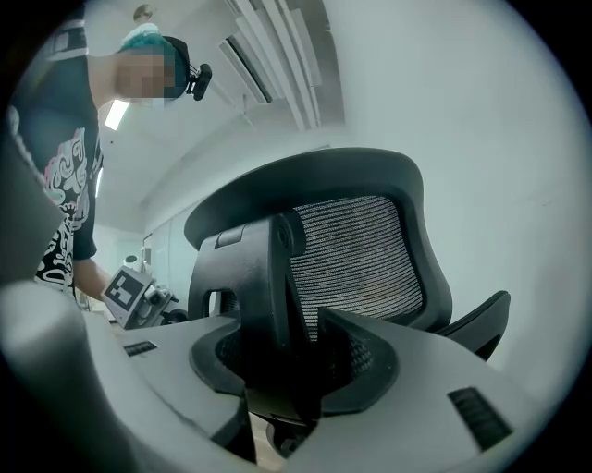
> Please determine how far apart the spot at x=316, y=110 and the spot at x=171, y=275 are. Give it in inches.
It comes to 137.8 inches.
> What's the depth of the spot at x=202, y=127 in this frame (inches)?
Somewhere near 67.2 inches.
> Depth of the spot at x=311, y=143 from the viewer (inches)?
The spot at x=311, y=143 sits about 61.1 inches away.
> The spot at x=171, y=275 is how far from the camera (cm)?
Maybe 205.3 centimeters.
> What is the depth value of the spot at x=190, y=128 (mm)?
The spot at x=190, y=128 sits about 1643 millimeters away.
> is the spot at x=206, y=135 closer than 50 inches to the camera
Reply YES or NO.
NO
